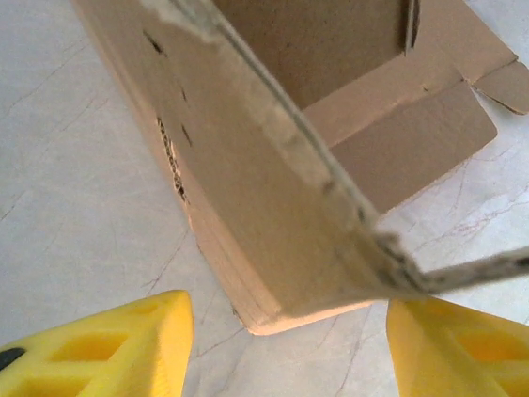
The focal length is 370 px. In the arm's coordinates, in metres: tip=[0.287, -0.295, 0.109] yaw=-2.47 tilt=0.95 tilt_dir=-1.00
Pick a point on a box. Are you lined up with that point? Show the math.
Box: at (310, 95)
Going straight down, the gripper lands at: (263, 336)
Offset right in the picture ≈ 0.024 m
Offset up in the picture ≈ 0.135 m
Picture right, in the arm's axes = (cos(yaw), sin(yaw)) = (cos(-2.47), sin(-2.47)) = (-0.783, -0.622)
Picture up, in the arm's axes = (-sin(yaw), cos(yaw)) = (0.622, -0.783)
Move = offset right · picture right + offset up · picture up = 0.024 · (-0.783, -0.622) + 0.135 · (0.622, -0.783) = (0.065, -0.121) m
Target = tip + move = (0.287, -0.295) + (0.065, -0.121) = (0.352, -0.416) m
Distance to move = √(0.065² + (-0.121)²) = 0.137 m
Lined up (within 0.02 m)? 0.137 ≥ 0.02, so no
